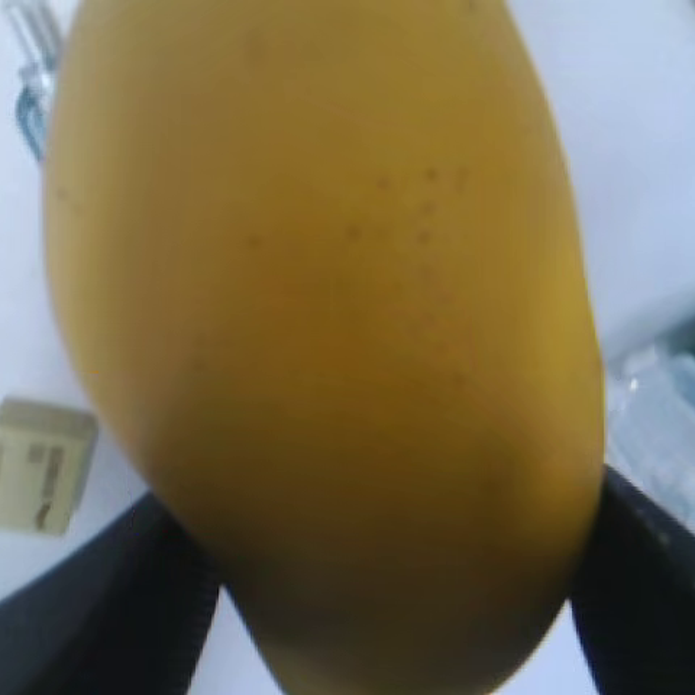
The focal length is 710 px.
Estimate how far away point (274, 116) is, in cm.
6.4
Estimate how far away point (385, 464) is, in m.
0.07
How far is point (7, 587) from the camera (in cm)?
19.8
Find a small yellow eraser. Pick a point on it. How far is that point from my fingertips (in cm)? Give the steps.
Where the fingertips would meet: pixel (390, 509), depth ≈ 12.0 cm
Small yellow eraser: pixel (39, 452), depth ≈ 16.5 cm
Ahead = object depth − fingertip depth = 16.5 − 12.0 = 4.5 cm
Right of the fingertips ≈ -8.0 cm
Down from the fingertips ≈ -0.2 cm
Distance = √(ahead² + right² + down²) = √(4.5² + (-8.0)² + (-0.2)²) = 9.2 cm
